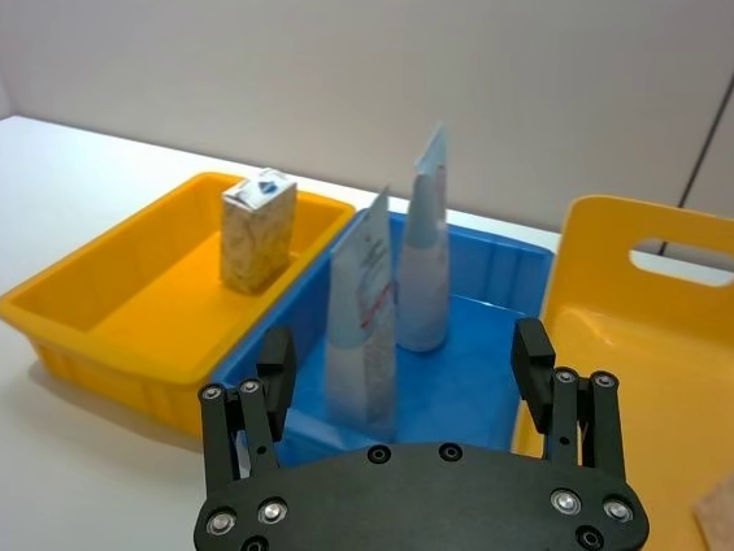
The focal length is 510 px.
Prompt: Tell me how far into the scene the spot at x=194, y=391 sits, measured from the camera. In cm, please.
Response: 30.8

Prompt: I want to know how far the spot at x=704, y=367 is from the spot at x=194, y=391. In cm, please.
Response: 39.5

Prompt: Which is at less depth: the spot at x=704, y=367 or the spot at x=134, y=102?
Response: spot at x=704, y=367

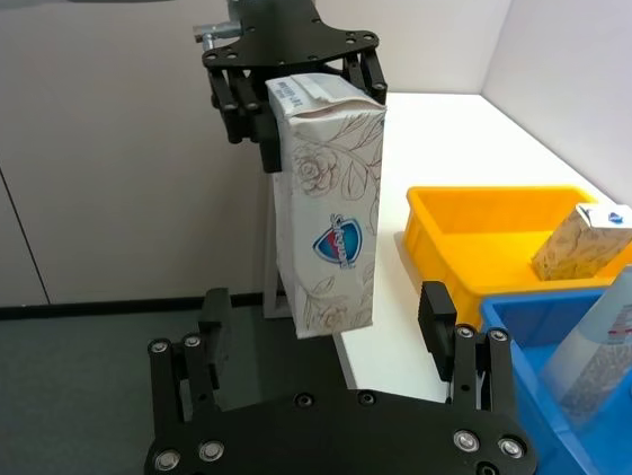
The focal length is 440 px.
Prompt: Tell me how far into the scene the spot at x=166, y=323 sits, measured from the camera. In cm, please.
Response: 126.3

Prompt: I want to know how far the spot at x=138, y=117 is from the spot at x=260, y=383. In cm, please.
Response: 71.8

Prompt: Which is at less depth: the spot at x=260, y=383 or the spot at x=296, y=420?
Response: spot at x=296, y=420

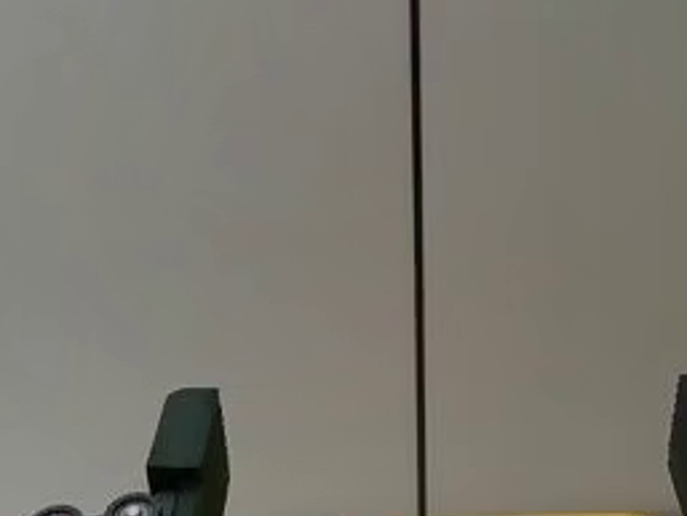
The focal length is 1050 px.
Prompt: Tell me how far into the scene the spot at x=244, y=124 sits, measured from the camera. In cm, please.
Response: 43.3

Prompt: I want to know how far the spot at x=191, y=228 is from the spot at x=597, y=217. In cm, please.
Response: 17.7

